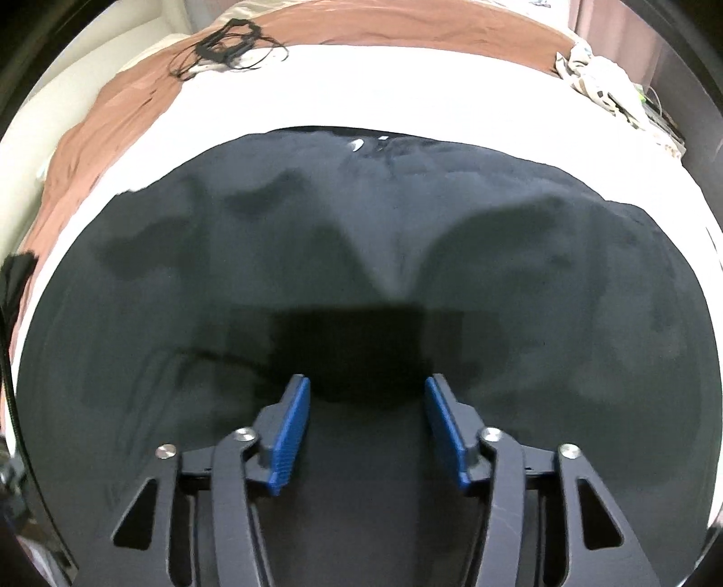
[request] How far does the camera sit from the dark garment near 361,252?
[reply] 12.9 centimetres
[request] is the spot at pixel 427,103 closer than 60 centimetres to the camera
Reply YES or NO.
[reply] YES
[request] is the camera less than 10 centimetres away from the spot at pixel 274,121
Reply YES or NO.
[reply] NO
